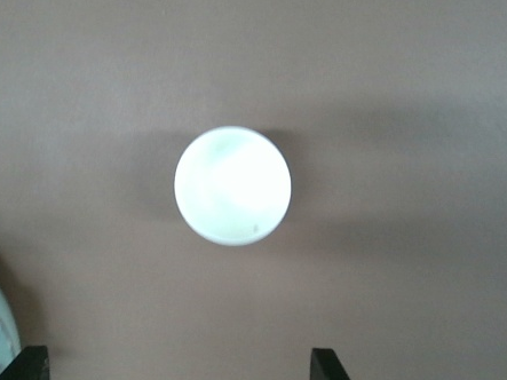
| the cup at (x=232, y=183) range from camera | 34.2 centimeters |
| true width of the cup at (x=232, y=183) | 7.8 centimeters |
